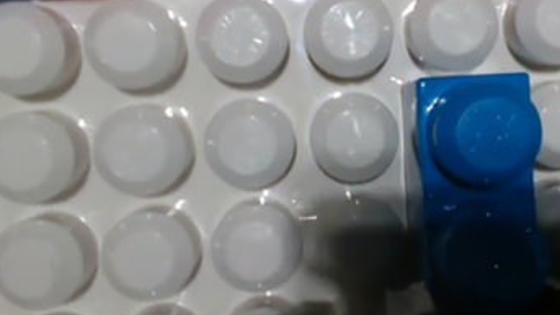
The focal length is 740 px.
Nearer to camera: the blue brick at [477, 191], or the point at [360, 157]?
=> blue brick at [477, 191]
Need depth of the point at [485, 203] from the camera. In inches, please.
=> 7.3
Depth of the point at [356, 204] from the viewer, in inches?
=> 9.1
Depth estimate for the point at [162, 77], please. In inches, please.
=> 8.8
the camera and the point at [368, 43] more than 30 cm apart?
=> no
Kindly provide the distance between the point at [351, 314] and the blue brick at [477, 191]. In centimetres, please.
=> 6.8
